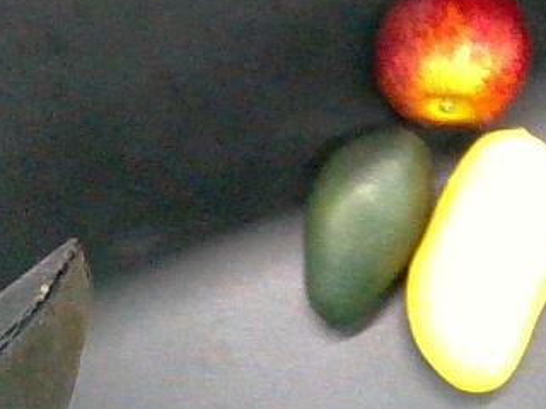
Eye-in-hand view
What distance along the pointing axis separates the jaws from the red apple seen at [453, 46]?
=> Looks like 21.4 centimeters.
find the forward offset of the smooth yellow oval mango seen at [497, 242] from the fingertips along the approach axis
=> Around 15.6 centimeters to go.
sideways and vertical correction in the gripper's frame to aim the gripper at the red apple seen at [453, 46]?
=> The alignment correction needed for the red apple seen at [453, 46] in gripper coordinates is 6.3 centimeters to the right and 6.6 centimeters down.
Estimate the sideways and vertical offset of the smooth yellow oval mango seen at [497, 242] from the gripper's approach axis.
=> Move the gripper 8.0 centimeters to the right and 13.5 centimeters down.
